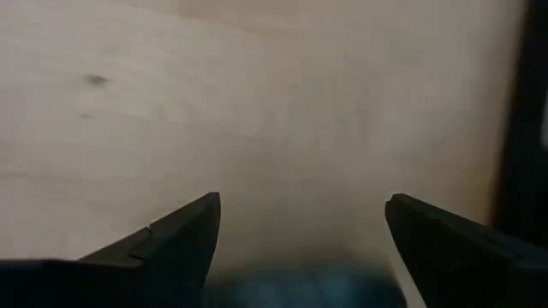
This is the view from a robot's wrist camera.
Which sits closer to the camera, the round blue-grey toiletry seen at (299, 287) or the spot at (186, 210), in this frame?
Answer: That's the spot at (186, 210).
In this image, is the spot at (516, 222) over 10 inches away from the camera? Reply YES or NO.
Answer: NO.
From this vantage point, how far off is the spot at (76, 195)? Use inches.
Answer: Close to 4.8 inches.
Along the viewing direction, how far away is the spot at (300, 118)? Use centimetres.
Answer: 13.4 centimetres, roughly.
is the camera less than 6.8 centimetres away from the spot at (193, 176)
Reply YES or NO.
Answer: NO.
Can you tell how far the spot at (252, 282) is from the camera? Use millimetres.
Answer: Its depth is about 128 millimetres.
